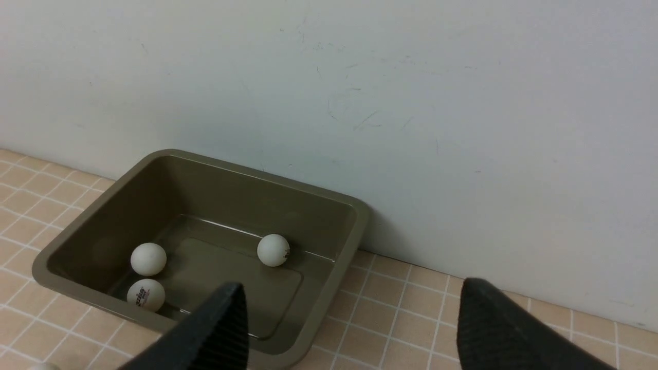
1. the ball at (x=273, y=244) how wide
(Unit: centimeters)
4.0 cm.
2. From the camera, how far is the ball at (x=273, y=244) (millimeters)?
569 mm.
